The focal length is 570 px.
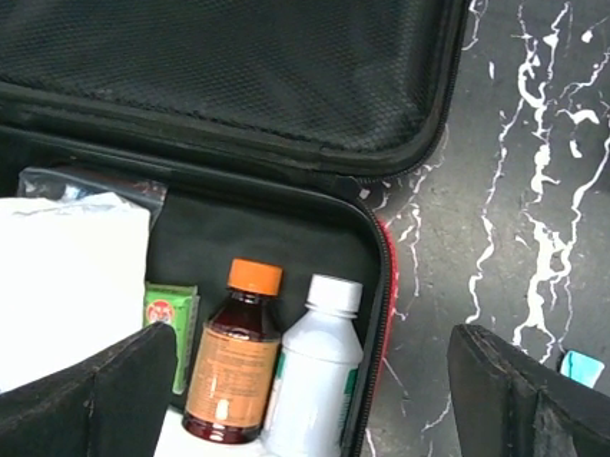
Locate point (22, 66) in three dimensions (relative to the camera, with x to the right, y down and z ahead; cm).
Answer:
(-13.6, -7.7, 28.4)

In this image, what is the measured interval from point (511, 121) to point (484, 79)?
0.099 ft

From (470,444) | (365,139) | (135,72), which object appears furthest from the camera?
(135,72)

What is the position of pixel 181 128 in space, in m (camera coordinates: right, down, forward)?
(-0.056, -0.045, 0.263)

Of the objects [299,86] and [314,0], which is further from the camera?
[314,0]

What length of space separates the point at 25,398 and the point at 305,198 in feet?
0.648

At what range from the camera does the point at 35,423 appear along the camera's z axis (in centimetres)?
8.0

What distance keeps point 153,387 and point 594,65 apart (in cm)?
32.1

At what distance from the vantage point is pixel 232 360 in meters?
0.301

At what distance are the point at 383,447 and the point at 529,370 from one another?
0.840 ft

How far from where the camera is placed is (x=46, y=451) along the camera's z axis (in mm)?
81

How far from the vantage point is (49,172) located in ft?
1.175

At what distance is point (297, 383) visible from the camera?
0.297m

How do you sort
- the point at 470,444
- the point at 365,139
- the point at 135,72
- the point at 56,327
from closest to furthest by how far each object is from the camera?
the point at 470,444 < the point at 365,139 < the point at 135,72 < the point at 56,327

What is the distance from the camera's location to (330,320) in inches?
11.96

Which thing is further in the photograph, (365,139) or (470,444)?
(365,139)

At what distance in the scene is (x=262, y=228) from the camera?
0.355 metres

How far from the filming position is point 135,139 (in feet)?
0.914

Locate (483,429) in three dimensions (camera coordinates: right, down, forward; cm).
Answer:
(3.7, 4.1, 11.2)

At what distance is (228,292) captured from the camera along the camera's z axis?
35.3 cm

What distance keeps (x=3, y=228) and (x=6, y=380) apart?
0.085m

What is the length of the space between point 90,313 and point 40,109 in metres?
0.112

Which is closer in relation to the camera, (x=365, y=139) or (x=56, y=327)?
(x=365, y=139)
